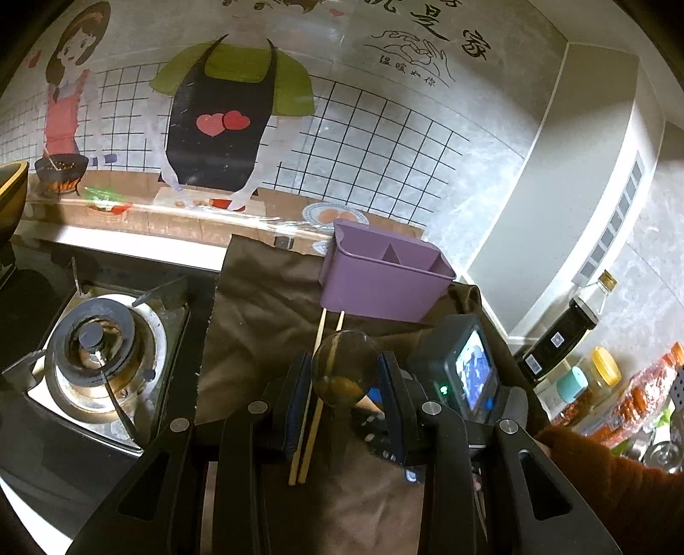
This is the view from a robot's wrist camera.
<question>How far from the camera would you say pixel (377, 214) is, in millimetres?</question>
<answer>Maybe 446 mm.</answer>
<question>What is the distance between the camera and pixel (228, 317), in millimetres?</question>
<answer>That's 296 mm.</answer>
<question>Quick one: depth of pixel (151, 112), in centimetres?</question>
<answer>The camera is 25.9 cm from pixel (151, 112).</answer>
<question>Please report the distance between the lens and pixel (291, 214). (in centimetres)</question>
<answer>The camera is 42.4 cm from pixel (291, 214).</answer>
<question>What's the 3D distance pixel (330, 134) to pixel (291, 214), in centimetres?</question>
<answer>I get 14.8 cm.</answer>
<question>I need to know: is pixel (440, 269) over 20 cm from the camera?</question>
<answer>Yes.</answer>
